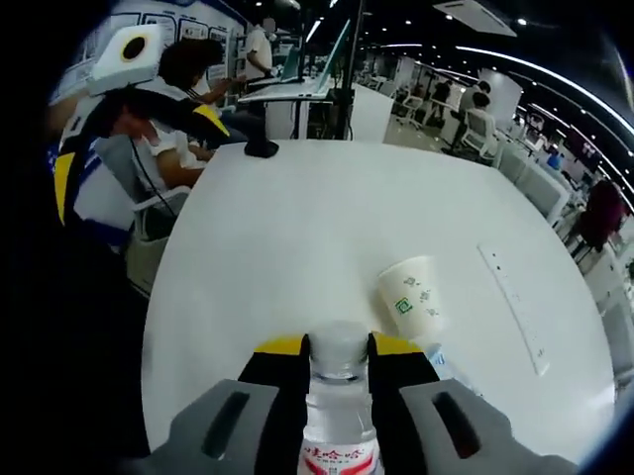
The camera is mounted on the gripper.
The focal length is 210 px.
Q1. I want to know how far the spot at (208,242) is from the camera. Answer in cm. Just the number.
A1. 29.2

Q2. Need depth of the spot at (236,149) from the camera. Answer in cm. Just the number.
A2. 51.3

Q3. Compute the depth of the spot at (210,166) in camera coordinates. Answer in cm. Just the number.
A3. 44.4

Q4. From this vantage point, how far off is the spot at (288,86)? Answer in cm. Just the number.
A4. 63.6

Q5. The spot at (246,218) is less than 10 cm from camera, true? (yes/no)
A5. No

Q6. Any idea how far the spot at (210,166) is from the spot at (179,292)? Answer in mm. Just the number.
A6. 355

